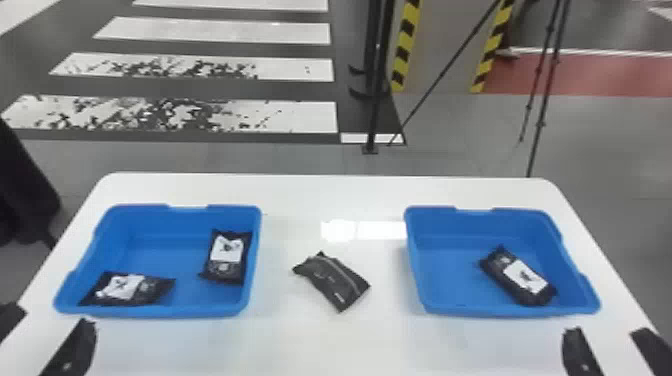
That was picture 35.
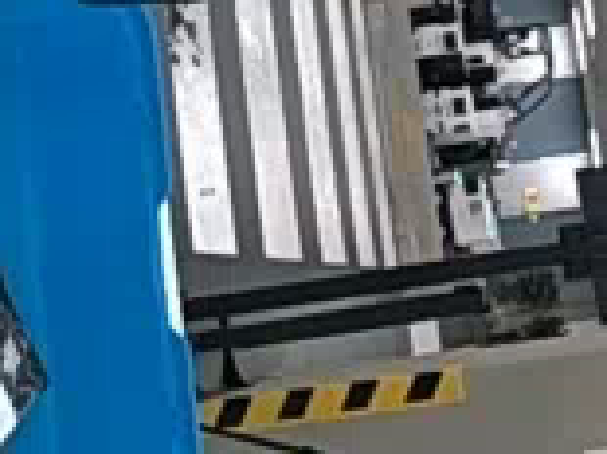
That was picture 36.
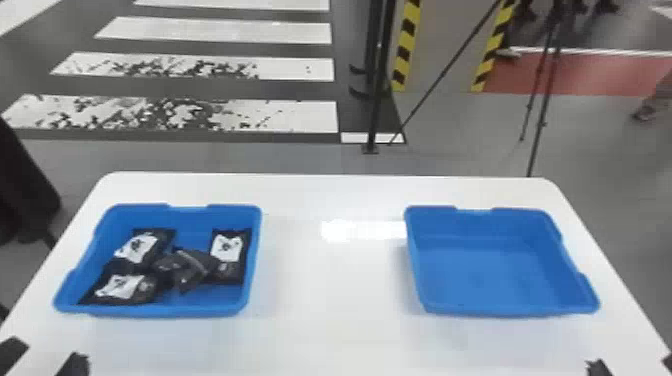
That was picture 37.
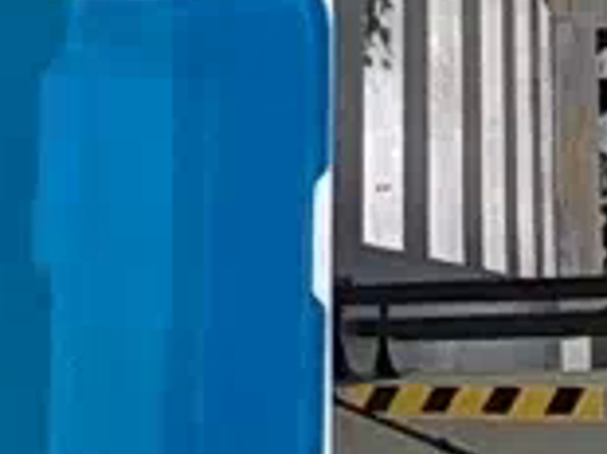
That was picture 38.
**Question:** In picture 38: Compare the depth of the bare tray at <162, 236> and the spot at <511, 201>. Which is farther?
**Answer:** The spot at <511, 201>, by depth.

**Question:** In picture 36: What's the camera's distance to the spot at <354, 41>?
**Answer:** Roughly 20.6 feet from the viewpoint.

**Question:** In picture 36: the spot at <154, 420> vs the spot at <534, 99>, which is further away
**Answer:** The spot at <534, 99> is further.

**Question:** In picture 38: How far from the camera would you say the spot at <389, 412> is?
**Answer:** Maybe 8.7 feet.

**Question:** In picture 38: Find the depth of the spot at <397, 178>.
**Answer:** The camera is 10.6 feet from the spot at <397, 178>.

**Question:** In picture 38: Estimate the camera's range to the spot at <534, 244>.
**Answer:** Depth: 18.6 feet.

